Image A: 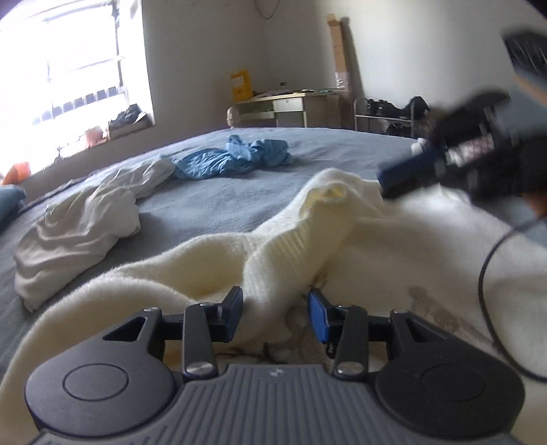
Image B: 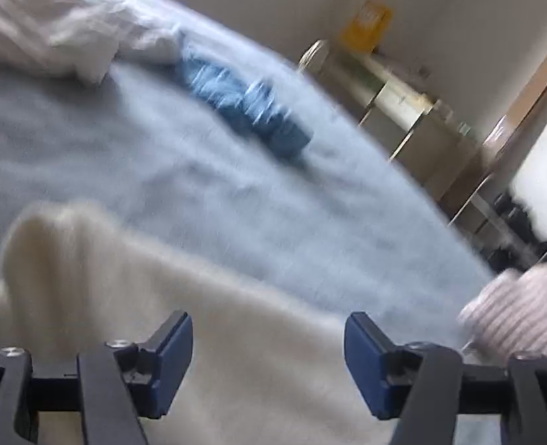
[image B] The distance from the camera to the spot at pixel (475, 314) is 555mm.
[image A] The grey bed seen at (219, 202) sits 392mm from the camera.
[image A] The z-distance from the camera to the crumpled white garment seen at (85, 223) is 299mm.
